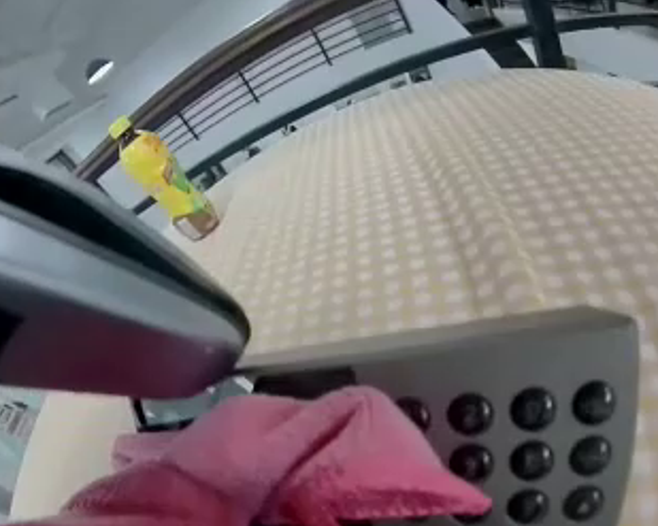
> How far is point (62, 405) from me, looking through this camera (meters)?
About 0.343 m from the camera.
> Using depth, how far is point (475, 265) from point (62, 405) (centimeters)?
About 55.8 cm, straight-line.
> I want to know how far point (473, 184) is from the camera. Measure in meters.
0.325 m.
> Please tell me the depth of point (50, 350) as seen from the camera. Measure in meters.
That's 0.043 m.
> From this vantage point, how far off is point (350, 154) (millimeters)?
The depth is 498 mm.
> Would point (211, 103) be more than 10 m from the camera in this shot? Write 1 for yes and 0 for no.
0
